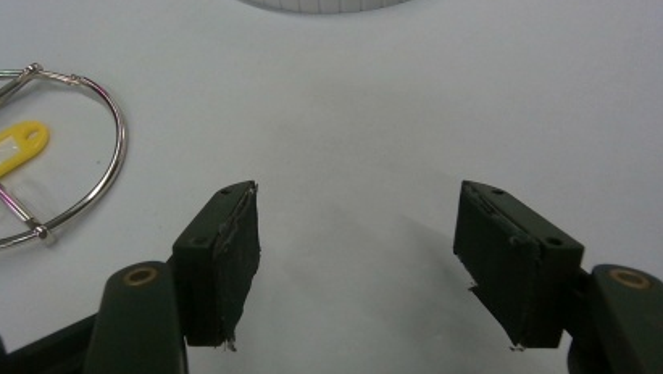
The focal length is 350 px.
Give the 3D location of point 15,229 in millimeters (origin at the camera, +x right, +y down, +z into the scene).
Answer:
(-118, 16, 129)

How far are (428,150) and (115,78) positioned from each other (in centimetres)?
14.7

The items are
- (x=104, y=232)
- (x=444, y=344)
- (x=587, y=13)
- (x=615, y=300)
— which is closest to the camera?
(x=615, y=300)

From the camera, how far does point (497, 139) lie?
137 millimetres

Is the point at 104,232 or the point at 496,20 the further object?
the point at 496,20

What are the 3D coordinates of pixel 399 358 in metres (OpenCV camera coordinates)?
(0.020, 0.051, 0.105)

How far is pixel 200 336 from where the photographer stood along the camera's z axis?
0.07m

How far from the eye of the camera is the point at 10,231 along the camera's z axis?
0.13m

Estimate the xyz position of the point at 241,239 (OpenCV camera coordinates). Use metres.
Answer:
(-0.020, 0.012, 0.079)

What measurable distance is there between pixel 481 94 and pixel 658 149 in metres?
0.07

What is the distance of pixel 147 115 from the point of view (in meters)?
0.15

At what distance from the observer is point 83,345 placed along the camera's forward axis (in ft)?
0.18

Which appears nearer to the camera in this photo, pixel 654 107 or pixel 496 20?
pixel 654 107

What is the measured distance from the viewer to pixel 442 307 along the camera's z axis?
11.1 cm

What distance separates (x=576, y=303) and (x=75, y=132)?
0.600 feet

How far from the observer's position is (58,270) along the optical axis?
12.2 centimetres

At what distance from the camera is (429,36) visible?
0.16 meters

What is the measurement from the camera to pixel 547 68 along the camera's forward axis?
0.15 meters

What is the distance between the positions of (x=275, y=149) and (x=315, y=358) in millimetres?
77

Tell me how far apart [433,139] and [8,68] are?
0.673 ft

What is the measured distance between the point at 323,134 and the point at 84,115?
10.8cm

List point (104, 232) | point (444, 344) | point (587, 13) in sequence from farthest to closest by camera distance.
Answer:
point (587, 13)
point (104, 232)
point (444, 344)

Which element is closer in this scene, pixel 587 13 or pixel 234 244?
pixel 234 244
